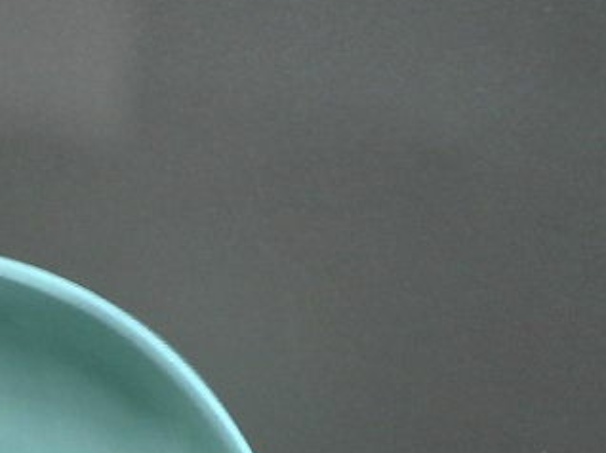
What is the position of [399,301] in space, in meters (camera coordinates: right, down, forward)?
(0.021, 0.017, 0.203)

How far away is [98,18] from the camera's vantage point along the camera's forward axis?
0.20 m

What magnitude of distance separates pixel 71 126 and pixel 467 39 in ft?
0.31

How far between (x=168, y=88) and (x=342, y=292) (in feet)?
0.20

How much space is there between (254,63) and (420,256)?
58 mm

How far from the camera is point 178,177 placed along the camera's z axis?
20.2cm

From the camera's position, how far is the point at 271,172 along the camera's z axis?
20.2 centimetres

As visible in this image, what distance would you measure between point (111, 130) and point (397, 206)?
68 millimetres

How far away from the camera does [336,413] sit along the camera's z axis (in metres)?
0.20

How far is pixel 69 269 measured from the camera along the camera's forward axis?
0.665 ft

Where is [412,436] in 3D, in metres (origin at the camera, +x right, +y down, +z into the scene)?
(0.024, 0.047, 0.205)

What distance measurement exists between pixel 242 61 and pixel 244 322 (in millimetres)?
60

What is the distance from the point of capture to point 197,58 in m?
0.20

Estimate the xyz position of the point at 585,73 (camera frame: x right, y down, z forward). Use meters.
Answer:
(0.063, -0.034, 0.201)

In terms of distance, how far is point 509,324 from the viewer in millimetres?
204

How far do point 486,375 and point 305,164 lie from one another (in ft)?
0.20

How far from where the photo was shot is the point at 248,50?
0.20m

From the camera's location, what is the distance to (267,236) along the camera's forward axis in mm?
203
